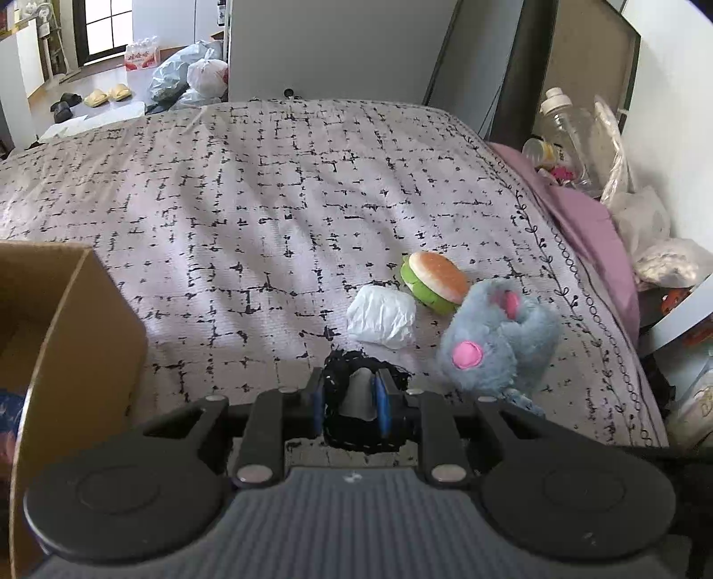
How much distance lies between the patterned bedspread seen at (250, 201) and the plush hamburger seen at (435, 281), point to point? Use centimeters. 18.0 cm
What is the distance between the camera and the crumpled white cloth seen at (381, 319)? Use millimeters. 212 mm
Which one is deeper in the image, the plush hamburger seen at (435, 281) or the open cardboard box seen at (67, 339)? the plush hamburger
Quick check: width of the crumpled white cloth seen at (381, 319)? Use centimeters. 4.4 cm
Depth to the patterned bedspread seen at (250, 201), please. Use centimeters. 28.7 cm
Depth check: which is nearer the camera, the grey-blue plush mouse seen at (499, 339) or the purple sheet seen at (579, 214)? the grey-blue plush mouse
